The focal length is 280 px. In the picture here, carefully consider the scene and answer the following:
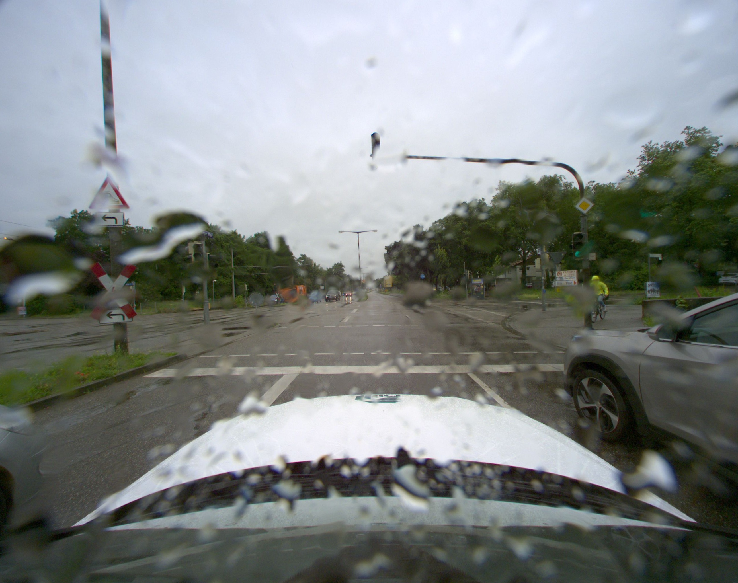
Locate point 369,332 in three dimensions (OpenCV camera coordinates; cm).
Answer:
(-17, 150, 973)

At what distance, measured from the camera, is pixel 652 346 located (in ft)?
7.43

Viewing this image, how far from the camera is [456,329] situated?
34.6 ft

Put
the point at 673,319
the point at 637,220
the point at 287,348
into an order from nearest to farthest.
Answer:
1. the point at 673,319
2. the point at 287,348
3. the point at 637,220

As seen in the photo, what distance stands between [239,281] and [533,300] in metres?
56.3

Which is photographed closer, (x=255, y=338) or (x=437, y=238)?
(x=255, y=338)

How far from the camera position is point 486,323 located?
12089mm

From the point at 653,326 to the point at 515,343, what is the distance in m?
5.97

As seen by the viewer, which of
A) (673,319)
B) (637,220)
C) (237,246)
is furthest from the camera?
(237,246)

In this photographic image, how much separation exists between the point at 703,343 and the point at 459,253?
142ft

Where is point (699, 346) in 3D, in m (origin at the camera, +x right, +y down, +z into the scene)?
(2.35, 0.40, 1.99)

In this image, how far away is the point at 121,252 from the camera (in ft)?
196

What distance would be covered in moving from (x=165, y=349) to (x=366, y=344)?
4.89 metres

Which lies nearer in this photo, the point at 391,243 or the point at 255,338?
the point at 255,338

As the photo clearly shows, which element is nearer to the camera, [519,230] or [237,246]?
[519,230]

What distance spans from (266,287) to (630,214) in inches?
3170

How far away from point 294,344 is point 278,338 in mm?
1410

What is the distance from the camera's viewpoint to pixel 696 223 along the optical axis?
3266cm

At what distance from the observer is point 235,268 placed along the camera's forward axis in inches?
2342

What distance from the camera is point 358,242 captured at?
131 feet

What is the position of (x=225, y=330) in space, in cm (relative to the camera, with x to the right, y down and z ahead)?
(-626, 169, 1166)

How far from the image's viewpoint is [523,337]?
8.74 metres

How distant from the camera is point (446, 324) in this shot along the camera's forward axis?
38.6ft
